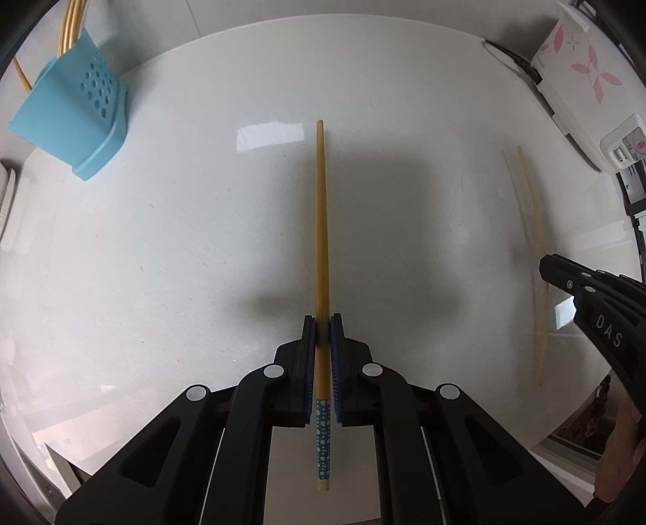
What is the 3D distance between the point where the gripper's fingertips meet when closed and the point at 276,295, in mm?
37

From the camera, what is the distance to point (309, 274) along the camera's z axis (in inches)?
6.00

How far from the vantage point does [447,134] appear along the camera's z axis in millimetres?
171

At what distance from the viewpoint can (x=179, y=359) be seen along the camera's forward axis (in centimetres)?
14.3

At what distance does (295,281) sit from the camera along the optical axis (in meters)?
0.152

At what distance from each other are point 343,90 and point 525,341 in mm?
263

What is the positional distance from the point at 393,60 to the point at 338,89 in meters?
0.089

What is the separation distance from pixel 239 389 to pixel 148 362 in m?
0.130

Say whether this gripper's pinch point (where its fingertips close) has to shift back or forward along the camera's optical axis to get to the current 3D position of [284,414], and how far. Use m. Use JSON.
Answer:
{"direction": "back", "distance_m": 0.066}

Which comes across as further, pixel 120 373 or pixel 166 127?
pixel 166 127

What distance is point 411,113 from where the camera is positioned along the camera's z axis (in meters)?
0.174

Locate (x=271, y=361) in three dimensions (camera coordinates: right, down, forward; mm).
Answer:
(-30, 59, 144)

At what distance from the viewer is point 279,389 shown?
73 millimetres

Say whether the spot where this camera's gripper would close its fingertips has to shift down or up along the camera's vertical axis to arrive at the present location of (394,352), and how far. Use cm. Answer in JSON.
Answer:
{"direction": "down", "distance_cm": 2.0}

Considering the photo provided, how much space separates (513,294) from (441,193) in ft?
0.323

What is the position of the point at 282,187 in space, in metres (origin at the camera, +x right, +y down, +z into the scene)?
(-0.026, -0.053, 0.162)

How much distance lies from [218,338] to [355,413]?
0.111 m

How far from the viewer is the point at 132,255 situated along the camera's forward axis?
15.4cm

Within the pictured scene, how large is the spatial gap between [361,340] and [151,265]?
0.515ft

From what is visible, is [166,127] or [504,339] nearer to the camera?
[504,339]

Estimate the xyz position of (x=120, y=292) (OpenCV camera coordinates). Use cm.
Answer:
(-15.9, 2.1, 15.0)

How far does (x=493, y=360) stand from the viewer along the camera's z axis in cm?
14.3

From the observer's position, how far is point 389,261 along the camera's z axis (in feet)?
0.505

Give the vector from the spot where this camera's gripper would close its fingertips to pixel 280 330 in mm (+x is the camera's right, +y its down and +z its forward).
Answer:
(-24, 5, 17)
